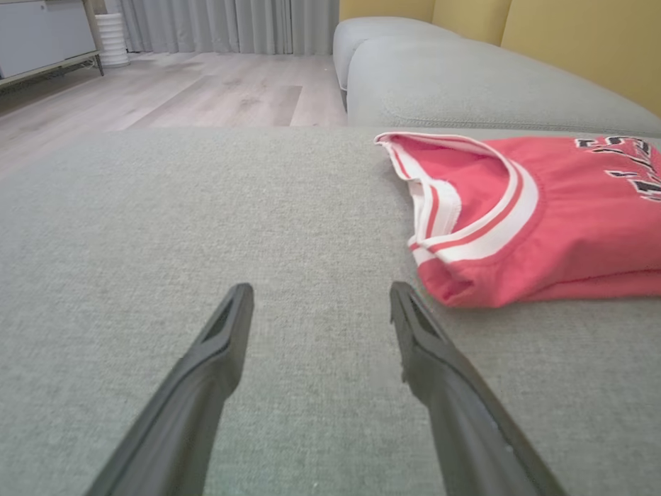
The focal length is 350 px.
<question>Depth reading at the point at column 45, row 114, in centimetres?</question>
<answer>Around 168.2 centimetres</answer>
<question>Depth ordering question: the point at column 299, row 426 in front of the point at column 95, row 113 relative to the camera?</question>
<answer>Yes</answer>
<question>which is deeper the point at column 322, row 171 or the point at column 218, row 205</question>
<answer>The point at column 322, row 171</answer>
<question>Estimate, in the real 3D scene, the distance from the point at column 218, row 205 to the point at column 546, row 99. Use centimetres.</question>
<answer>Around 65.7 centimetres</answer>
